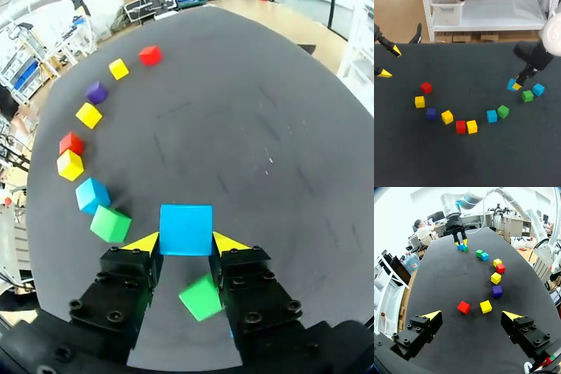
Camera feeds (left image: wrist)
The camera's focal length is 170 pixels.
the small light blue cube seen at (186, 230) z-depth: 9.5 centimeters
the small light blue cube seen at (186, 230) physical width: 3.0 centimeters
